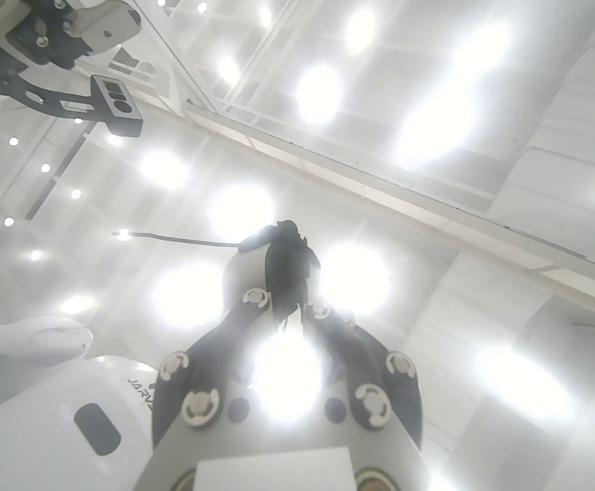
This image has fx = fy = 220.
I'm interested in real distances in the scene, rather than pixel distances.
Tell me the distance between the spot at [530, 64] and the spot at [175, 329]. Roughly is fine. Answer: Approx. 9.5 meters
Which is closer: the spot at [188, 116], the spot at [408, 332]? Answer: The spot at [408, 332]
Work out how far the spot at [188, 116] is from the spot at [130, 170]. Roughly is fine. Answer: Approx. 2.3 meters
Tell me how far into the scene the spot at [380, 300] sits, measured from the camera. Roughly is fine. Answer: Approx. 5.4 meters
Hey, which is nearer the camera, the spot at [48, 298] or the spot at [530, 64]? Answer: The spot at [530, 64]
